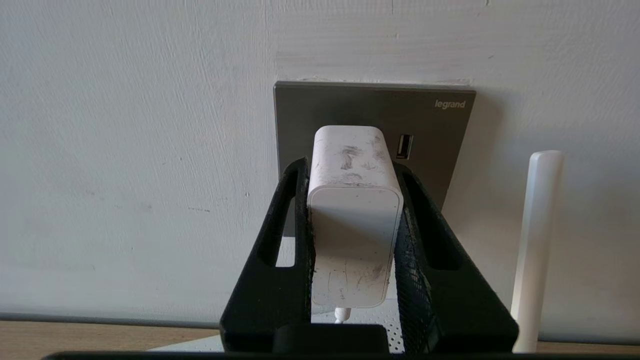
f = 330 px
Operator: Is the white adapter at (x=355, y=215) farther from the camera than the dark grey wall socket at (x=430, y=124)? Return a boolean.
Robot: false
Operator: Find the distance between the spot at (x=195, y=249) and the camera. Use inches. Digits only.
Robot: 8.3
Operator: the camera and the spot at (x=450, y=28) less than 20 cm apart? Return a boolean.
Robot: true
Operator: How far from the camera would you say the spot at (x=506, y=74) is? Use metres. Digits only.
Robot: 0.143
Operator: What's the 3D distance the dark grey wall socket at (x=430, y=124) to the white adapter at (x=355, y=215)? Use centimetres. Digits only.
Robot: 7.0
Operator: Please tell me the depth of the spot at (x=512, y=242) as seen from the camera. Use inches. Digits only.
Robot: 7.7
